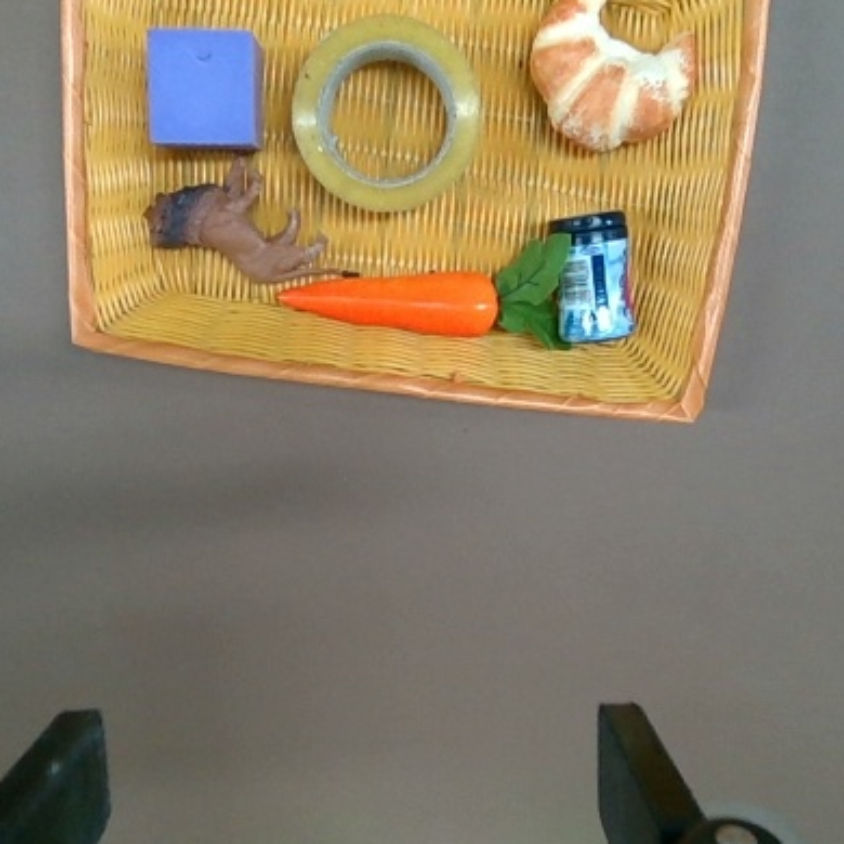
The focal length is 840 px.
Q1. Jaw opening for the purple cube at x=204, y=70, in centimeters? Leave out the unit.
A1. 6.5

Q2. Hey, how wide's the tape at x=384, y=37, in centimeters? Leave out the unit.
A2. 11.1

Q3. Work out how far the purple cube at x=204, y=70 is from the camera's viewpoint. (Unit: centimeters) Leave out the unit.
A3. 47.3

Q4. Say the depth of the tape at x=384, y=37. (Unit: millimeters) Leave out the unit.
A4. 484

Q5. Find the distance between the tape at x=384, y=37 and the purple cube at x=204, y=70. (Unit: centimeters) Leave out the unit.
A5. 10.5

